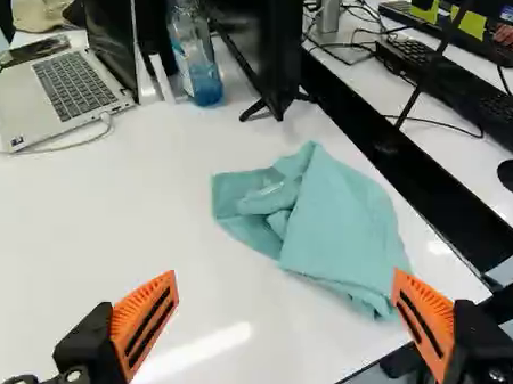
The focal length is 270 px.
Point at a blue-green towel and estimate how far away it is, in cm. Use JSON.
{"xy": [309, 212], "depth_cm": 33.2}
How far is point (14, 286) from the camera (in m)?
0.31
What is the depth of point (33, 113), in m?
0.50
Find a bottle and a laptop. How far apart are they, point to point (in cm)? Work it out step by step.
Bottle: at (187, 26), depth: about 43.3 cm
Laptop: at (54, 95), depth: about 52.8 cm
Difference across the image: about 30.3 cm
Depth difference = 52.8 - 43.3 = 9.5 cm
Straight-line distance = sqrt(difference across the image^2 + depth difference^2) = sqrt(30.3^2 + 9.5^2) = 31.8 cm
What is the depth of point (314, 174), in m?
0.35
